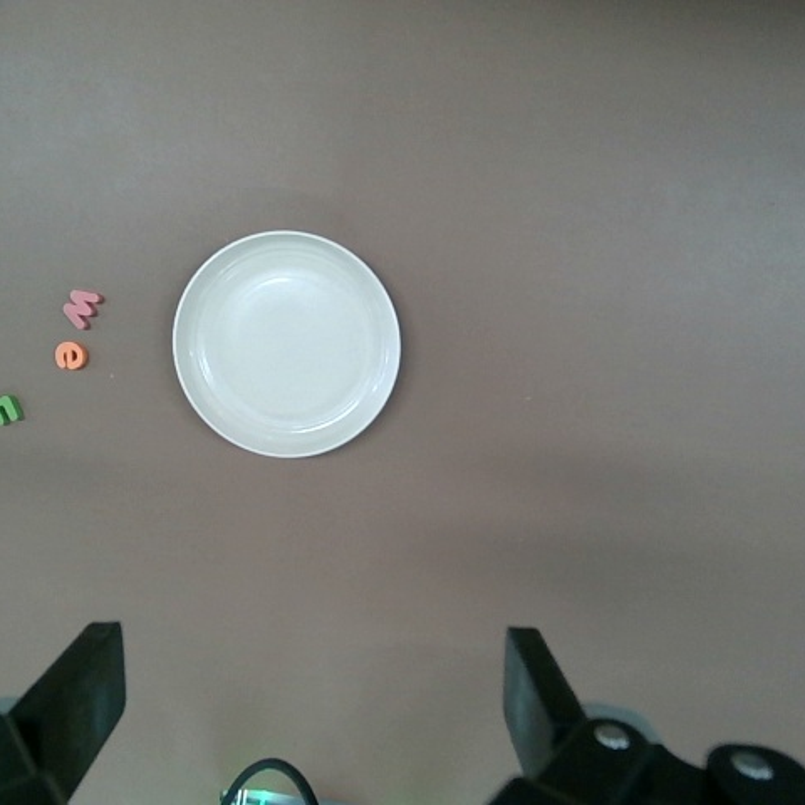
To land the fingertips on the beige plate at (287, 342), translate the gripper 0.05 m left, 0.07 m up and 0.43 m forward.
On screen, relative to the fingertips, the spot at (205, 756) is lower.
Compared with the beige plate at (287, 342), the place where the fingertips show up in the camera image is lower.
